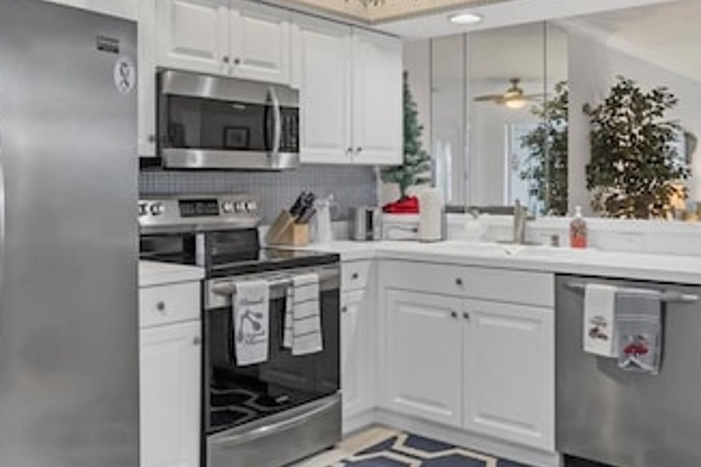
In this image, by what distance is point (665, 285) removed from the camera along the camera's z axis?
9.06ft

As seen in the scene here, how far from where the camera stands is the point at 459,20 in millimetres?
3685

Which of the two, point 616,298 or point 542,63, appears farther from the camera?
point 542,63

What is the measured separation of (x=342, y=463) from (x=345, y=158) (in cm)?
151

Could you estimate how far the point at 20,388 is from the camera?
216 cm

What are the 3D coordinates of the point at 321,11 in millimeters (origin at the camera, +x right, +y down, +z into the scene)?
(-142, -1113, 3597)

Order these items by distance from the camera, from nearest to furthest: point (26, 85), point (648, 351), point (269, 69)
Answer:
point (26, 85) < point (648, 351) < point (269, 69)

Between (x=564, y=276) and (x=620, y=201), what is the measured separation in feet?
4.86

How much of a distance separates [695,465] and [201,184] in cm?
239

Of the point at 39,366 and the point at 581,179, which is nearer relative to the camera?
the point at 39,366

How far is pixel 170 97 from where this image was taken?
294 cm

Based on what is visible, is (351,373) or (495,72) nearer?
(351,373)

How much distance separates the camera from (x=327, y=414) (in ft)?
11.1

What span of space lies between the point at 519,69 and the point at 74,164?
9.78 feet

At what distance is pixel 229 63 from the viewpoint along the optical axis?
3.20 metres

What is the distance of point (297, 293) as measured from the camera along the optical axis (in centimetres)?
315

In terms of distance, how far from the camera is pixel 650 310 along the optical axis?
2.76 metres

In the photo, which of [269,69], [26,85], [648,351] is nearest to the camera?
[26,85]

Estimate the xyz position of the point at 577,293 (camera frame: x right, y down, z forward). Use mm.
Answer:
(940, 245, 2988)

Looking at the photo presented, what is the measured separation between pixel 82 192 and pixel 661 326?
2.12 meters

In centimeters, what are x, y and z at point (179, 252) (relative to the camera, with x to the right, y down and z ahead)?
(-76, 8, 328)

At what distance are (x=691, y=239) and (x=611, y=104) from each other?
1.31 metres

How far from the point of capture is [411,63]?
4.42 metres
